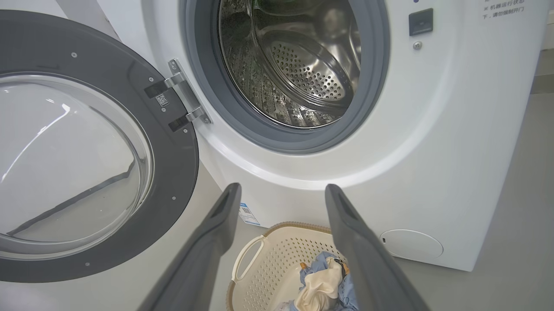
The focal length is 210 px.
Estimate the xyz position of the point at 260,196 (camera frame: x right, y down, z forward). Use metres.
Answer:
(-0.040, 0.100, 0.525)

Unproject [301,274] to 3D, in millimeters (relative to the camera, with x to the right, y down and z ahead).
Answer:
(56, 267, 473)

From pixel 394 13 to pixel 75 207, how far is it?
58.5 centimetres

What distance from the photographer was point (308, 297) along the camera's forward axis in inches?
14.01

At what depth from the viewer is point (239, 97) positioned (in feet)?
1.412

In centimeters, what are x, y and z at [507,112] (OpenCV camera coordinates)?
(22.5, -4.2, 19.7)

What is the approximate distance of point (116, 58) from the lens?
32.6 centimetres

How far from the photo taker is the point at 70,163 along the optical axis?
0.363m

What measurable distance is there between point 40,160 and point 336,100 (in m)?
0.652

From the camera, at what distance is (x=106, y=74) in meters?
0.324

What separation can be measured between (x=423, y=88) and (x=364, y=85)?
6.4cm

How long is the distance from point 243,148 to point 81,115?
28.0cm

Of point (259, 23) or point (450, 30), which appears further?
point (259, 23)

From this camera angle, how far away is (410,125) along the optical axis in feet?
0.881

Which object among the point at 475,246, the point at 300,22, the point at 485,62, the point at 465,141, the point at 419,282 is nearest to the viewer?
the point at 485,62

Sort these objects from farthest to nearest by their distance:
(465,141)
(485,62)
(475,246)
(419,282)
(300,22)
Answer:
(300,22) → (419,282) → (475,246) → (465,141) → (485,62)

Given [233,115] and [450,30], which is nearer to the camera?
[450,30]

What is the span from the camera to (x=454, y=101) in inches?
8.42

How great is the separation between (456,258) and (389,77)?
1.144 feet

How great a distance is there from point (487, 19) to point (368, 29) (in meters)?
0.099

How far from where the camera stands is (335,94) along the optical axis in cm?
60.4

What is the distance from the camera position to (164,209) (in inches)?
17.29

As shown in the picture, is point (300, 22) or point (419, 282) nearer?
point (419, 282)
